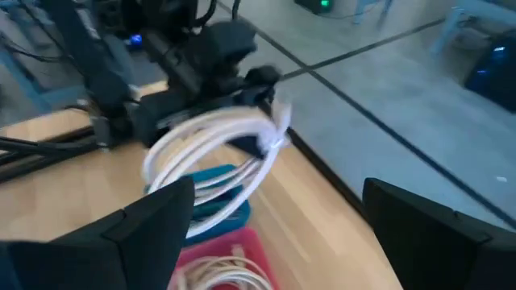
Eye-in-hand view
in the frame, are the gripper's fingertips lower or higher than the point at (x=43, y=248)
The gripper's fingertips are higher in the frame.
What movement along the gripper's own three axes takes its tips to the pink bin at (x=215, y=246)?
I'd say 8.3 cm left, 27.4 cm down and 26.7 cm forward.
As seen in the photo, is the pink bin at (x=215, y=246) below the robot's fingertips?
Yes.
